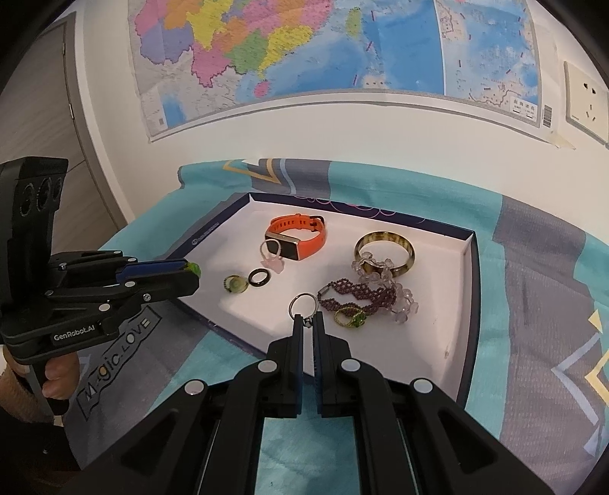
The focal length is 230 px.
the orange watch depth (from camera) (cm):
23.0
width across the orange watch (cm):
5.2
